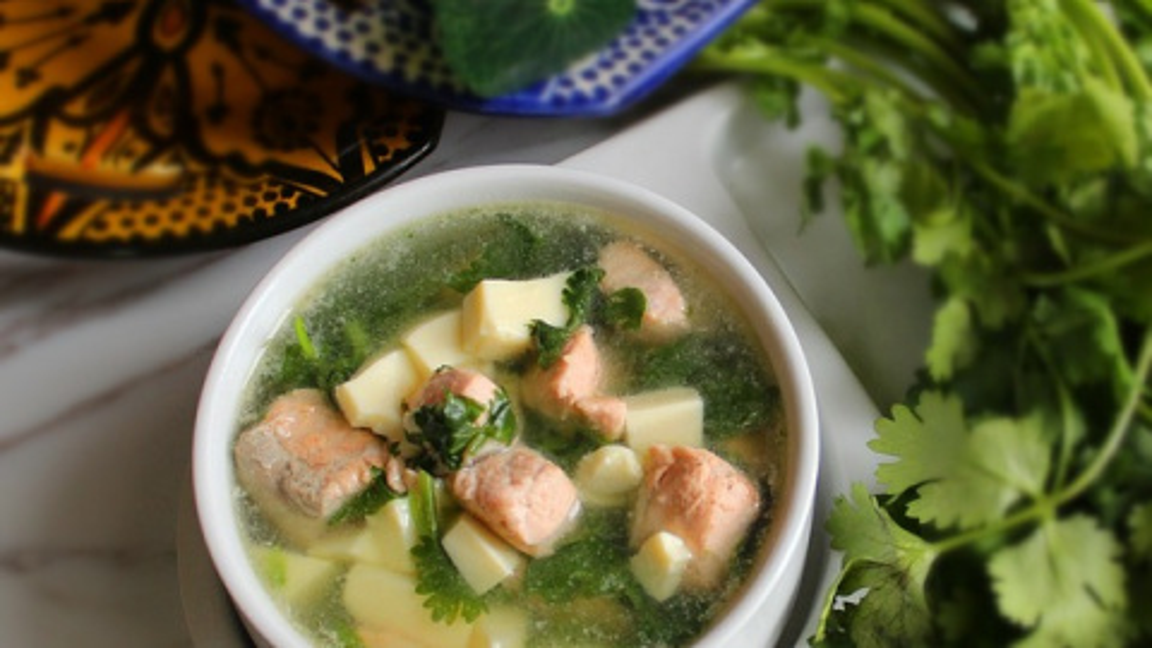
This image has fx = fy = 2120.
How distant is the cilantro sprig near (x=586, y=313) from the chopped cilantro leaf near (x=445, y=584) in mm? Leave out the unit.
80
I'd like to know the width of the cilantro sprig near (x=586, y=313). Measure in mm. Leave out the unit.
18
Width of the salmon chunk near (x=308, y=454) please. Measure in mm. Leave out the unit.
28
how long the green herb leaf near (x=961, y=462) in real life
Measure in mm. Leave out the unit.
40
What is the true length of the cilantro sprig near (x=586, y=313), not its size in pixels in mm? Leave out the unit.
28
